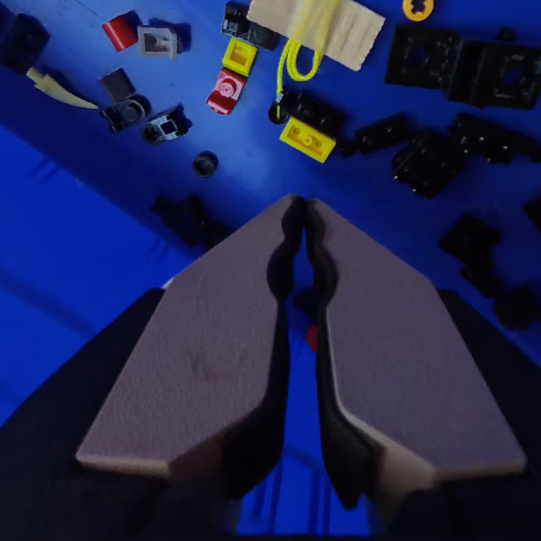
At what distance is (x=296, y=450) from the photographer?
0.174 meters

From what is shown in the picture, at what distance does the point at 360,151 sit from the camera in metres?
0.151

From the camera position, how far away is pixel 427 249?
0.171 m

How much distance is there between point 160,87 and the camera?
0.149 m

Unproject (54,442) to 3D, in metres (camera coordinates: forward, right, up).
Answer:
(0.071, -0.030, -0.024)

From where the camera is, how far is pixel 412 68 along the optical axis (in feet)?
0.425

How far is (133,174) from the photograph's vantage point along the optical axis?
169 mm

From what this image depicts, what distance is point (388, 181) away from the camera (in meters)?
0.157

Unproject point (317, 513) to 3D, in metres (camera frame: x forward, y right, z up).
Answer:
(0.167, 0.018, -0.082)

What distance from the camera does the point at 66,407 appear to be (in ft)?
0.249

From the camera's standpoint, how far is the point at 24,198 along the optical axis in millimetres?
157
